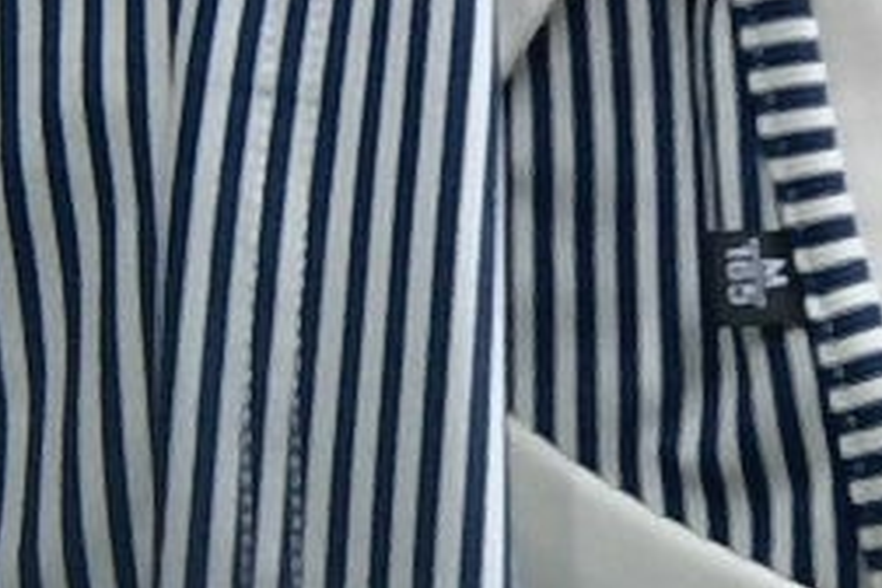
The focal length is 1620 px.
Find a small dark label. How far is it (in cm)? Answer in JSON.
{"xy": [743, 260], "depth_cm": 22.9}
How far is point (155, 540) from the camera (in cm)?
21.9
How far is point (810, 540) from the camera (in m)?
0.23
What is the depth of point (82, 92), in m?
0.23
